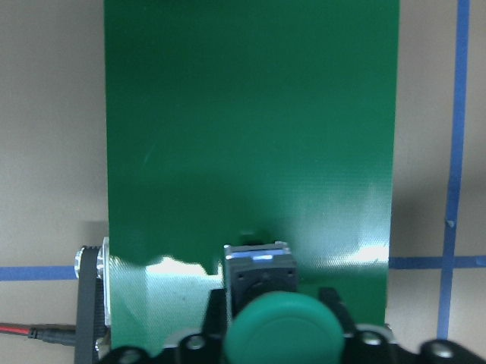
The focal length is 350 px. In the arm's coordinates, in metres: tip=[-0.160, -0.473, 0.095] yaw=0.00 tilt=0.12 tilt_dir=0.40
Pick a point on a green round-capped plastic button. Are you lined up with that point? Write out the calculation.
Green round-capped plastic button: at (285, 327)
Going straight down, the gripper lands at: (262, 287)
Error right in the picture ~ -0.004 m
Error up in the picture ~ 0.014 m, ignoring height (the point only appears below the landing spot because of the viewpoint)
Picture right, in the arm's axes = (cos(yaw), sin(yaw)) = (cos(0.00), sin(0.00)) = (1.000, 0.000)
Picture up, in the arm's axes = (-sin(yaw), cos(yaw)) = (0.000, 1.000)
Move = error right * picture right + error up * picture up = -0.004 * (1.000, 0.000) + 0.014 * (0.000, 1.000) = (-0.004, 0.014) m
New position = tip + move = (-0.160, -0.473) + (-0.004, 0.014) = (-0.164, -0.459) m
Length of the move = sqrt((-0.004)**2 + 0.014**2) = 0.015 m
Lined up (within 0.02 m)? 0.015 < 0.02, so yes
